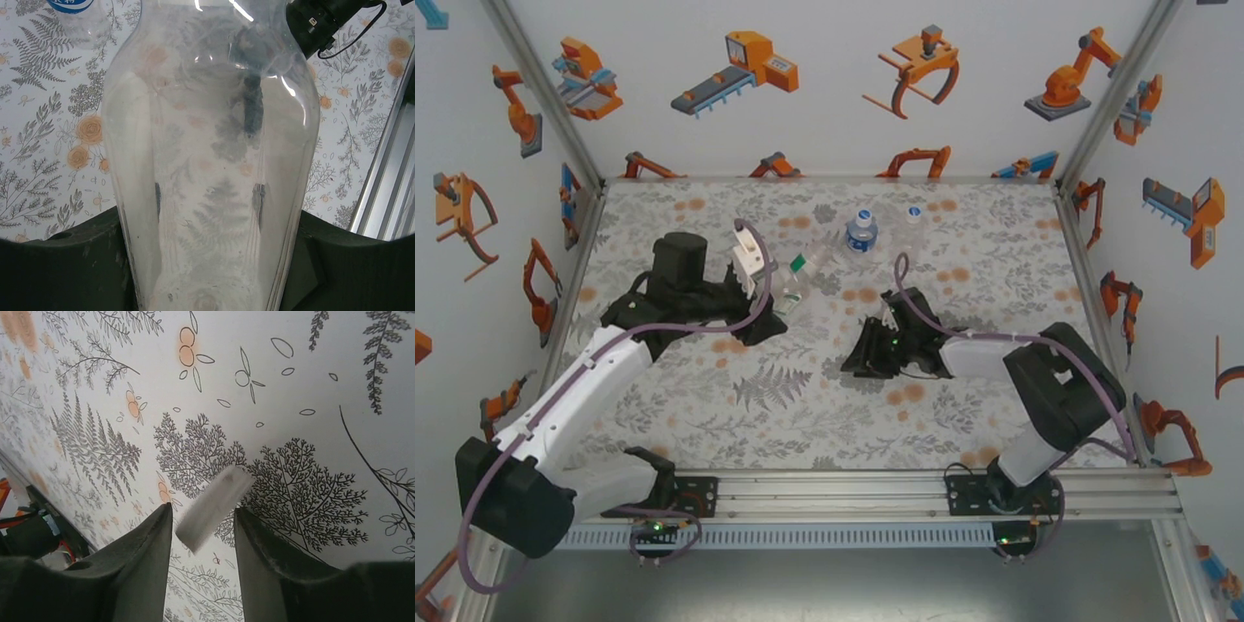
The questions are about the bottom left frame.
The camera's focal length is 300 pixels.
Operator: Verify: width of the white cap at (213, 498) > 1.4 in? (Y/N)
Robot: N.
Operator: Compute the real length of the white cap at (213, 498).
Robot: 4.3 cm.
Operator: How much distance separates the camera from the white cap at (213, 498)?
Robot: 13.3 cm.
